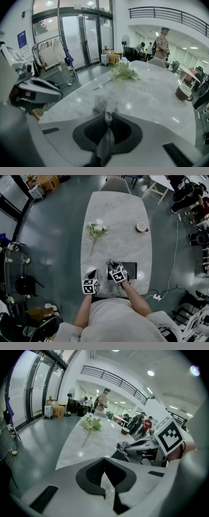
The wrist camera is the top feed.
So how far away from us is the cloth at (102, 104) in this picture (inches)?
4

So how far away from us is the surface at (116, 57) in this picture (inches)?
91

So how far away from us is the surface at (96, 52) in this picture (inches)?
95

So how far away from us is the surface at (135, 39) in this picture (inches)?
123

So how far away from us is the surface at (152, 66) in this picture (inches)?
20

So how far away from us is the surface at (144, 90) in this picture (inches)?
10

